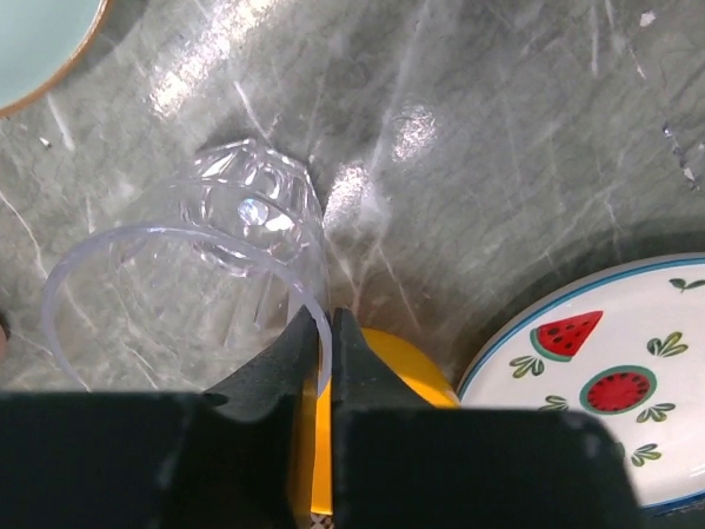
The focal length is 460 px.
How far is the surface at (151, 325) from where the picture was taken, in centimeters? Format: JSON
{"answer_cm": 24.7}

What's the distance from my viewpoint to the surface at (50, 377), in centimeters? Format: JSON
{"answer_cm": 27.1}

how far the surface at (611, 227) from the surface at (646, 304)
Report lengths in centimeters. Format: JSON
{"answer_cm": 4.7}

